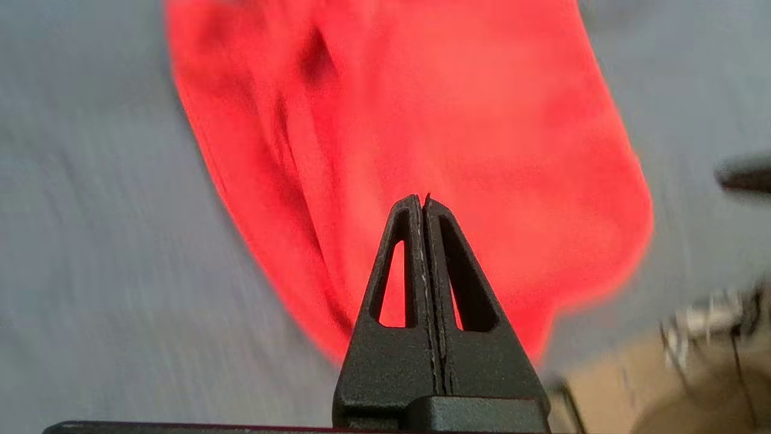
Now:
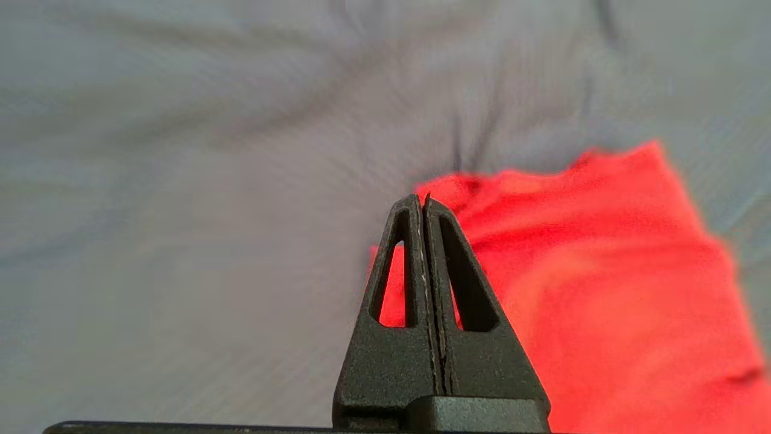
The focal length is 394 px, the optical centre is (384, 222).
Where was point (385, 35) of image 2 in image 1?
out of view
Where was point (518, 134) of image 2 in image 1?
out of view
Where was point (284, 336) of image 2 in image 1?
[57, 118]
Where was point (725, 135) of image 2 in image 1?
out of view
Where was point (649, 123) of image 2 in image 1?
out of view
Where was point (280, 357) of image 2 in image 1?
[58, 142]
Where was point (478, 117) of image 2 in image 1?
out of view
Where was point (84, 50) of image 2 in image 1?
out of view
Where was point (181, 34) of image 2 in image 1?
out of view
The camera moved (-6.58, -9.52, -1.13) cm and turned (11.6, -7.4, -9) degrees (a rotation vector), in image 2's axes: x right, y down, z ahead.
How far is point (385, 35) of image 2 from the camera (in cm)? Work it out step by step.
In image 1: out of view, so can't triangulate
Estimated depth ≈ 27.1 cm
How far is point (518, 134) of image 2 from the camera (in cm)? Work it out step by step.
In image 1: out of view, so can't triangulate
Estimated depth ≈ 27.8 cm
